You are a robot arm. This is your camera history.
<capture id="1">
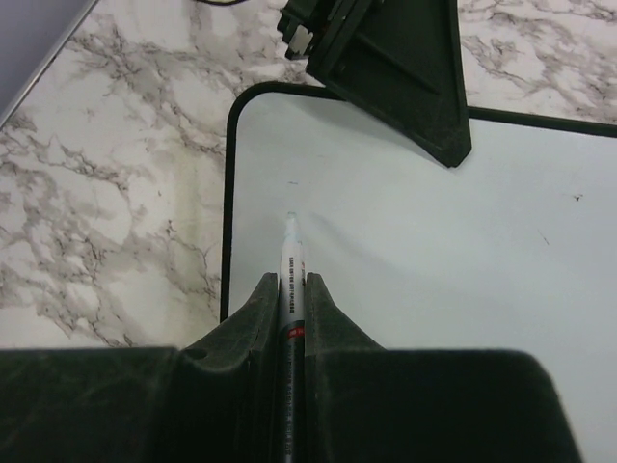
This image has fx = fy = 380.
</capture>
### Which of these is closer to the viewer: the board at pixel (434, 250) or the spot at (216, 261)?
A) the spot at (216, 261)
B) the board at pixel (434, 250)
B) the board at pixel (434, 250)

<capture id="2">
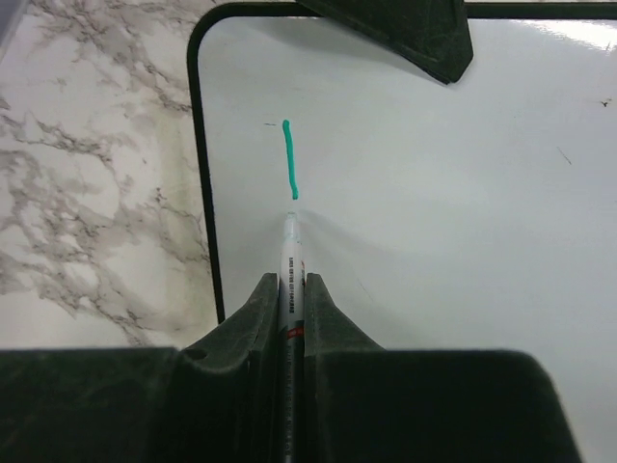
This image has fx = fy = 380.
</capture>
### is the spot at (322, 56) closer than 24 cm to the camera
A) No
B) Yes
B) Yes

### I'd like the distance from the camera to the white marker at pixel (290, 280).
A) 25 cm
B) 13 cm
B) 13 cm

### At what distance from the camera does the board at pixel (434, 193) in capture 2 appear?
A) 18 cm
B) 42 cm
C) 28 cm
A) 18 cm

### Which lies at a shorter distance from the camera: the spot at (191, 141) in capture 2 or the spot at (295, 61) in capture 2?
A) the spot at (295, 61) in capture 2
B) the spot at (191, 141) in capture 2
A) the spot at (295, 61) in capture 2

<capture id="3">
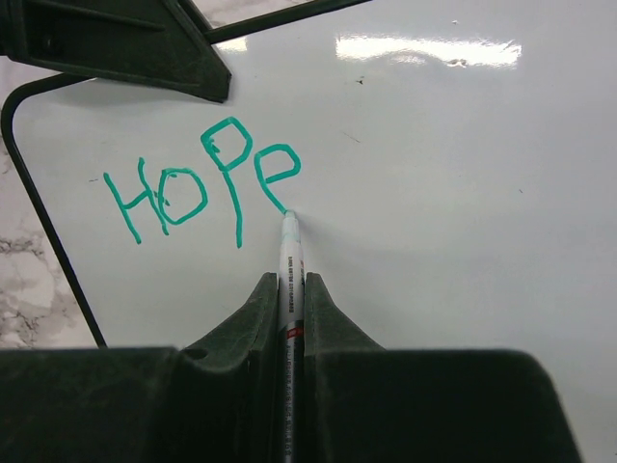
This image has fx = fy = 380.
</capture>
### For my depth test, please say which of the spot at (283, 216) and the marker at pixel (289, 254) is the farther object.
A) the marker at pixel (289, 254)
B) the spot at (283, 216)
B) the spot at (283, 216)

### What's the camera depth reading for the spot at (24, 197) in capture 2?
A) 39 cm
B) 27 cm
A) 39 cm

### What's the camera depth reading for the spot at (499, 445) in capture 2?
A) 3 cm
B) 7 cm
A) 3 cm

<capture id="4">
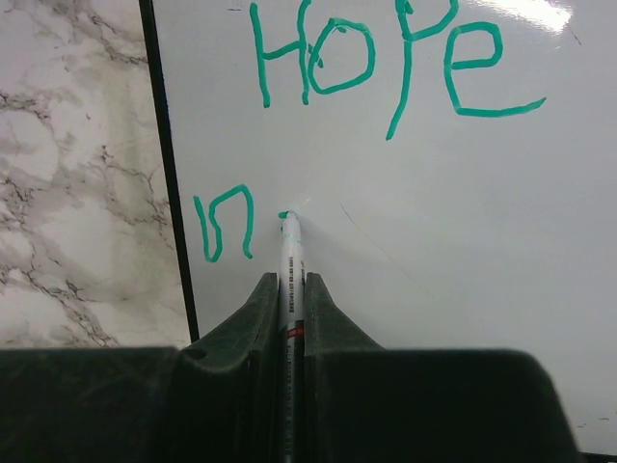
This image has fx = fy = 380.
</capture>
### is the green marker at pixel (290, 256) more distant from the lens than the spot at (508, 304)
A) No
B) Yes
A) No

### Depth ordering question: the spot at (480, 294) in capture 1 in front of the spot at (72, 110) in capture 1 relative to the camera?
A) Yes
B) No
A) Yes

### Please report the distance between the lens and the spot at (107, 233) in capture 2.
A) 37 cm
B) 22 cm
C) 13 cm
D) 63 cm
A) 37 cm

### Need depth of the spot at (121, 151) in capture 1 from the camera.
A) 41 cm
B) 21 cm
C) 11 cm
A) 41 cm

